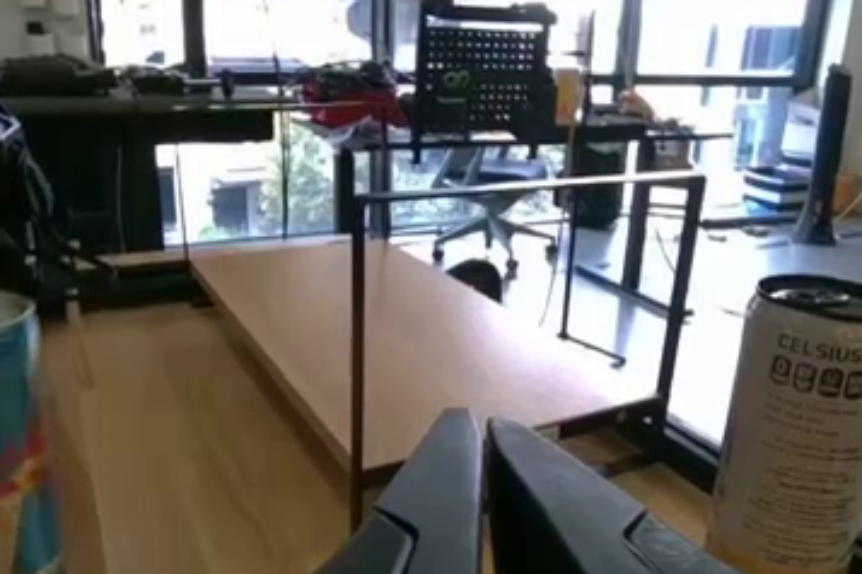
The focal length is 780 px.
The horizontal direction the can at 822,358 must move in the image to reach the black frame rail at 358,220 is left.
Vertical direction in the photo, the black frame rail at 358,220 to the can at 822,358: down.
